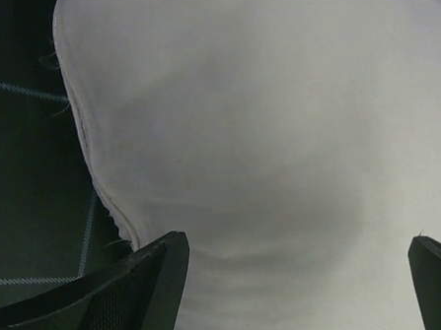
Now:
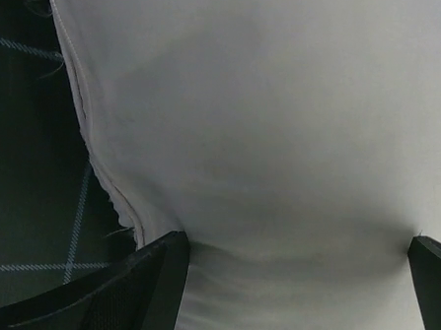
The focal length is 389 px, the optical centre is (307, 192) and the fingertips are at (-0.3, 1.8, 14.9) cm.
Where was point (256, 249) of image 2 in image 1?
[226, 249]
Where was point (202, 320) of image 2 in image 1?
[190, 314]
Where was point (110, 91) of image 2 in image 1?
[105, 124]
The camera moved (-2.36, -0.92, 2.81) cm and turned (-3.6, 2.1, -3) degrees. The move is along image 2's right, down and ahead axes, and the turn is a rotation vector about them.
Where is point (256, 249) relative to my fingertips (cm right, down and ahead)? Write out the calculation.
Match in image 1: (226, 249)
Lens distortion: small
Corrected for the turn = (226, 249) rotated by (3.6, -2.1, 3) degrees = (209, 220)
Shift in x = 209 - 256 = -47 px
Pixels from centre = 209 - 307 = -98 px
Depth = (focal length * move right - pixels from centre * move ahead) / shift = (389 * (-2.36) - (-98) * 2.81) / (-47) = (-918.04 - (-275.38)) / (-47) = -642.66 / (-47) = 13.7 cm
Right of the camera = (x - centre x) * depth / focal length = (256 - 307) * 13.7 / 389 = -1.8 cm
Down from the camera = (y - centre y) * depth / focal length = (249 - 192) * 13.7 / 389 = 2.0 cm
Offset = (right, down, depth) - fingertips = (-1.8, 2.0, 13.7) - (-0.3, 1.8, 14.9) = (-1.5, 0.2, -1.2) cm
Between the fingers? yes
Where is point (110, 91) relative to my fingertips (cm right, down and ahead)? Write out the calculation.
Match in image 1: (105, 124)
Lens distortion: small
Corrected for the turn = (105, 124) rotated by (3.6, -2.1, 3) degrees = (88, 86)
Shift in x = 88 - 110 = -22 px
Pixels from centre = 88 - 307 = -219 px
Depth = (focal length * move right - pixels from centre * move ahead) / shift = (389 * (-2.36) - (-219) * 2.81) / (-22) = (-918.04 - (-615.39)) / (-22) = -302.65 / (-22) = 13.8 cm
Right of the camera = (x - centre x) * depth / focal length = (110 - 307) * 13.8 / 389 = -7.0 cm
Down from the camera = (y - centre y) * depth / focal length = (91 - 192) * 13.8 / 389 = -3.6 cm
Offset = (right, down, depth) - fingertips = (-7.0, -3.6, 13.8) - (-0.3, 1.8, 14.9) = (-6.7, -5.4, -1.1) cm
Between the fingers? no
